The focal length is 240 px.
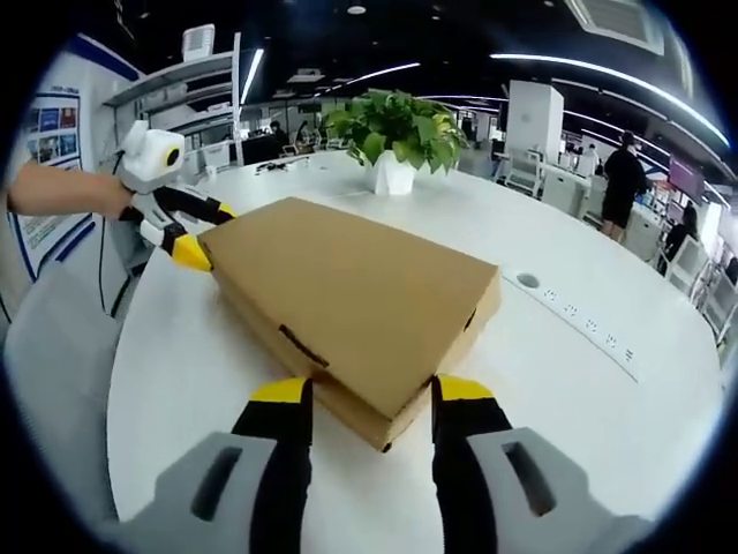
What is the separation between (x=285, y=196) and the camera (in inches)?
25.87

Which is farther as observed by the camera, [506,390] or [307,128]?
[307,128]

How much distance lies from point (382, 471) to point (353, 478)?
2.1 centimetres

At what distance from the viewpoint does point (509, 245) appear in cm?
41.3

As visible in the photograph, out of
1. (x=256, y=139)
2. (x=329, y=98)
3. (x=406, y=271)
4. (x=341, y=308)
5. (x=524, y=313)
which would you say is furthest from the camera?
(x=329, y=98)

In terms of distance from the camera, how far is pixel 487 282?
157 millimetres

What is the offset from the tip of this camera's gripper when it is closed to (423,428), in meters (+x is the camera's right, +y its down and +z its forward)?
(0.031, 0.067, 0.031)

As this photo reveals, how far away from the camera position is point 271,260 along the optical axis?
0.184 meters

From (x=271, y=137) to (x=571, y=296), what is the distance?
10.639 feet

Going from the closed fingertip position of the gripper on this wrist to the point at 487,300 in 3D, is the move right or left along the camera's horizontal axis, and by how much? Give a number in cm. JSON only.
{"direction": "right", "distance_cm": 7.1}

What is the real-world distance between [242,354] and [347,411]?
0.511ft

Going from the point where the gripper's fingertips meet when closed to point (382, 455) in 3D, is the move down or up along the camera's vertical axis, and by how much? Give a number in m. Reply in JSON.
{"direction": "down", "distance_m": 0.079}

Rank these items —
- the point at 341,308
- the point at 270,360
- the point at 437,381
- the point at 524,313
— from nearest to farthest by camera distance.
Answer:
1. the point at 437,381
2. the point at 341,308
3. the point at 270,360
4. the point at 524,313

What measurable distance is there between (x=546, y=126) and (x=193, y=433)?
5.674 meters

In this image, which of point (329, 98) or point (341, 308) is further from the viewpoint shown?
point (329, 98)

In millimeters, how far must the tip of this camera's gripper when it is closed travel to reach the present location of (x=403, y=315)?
33

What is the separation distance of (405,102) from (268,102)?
6.354 metres

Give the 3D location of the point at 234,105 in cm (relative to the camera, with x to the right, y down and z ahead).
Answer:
(-115.5, -143.2, 147.2)

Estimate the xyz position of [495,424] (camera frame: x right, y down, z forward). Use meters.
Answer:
(0.043, 0.052, 0.063)

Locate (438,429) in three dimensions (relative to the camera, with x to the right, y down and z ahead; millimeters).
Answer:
(24, 56, 71)

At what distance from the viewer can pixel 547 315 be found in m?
0.255

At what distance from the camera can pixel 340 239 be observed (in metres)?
0.207

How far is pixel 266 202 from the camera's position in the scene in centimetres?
62.0

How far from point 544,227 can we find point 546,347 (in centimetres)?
43.7

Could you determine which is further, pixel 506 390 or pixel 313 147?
pixel 313 147

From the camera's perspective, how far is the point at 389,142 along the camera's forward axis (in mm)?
513

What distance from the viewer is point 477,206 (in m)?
0.598
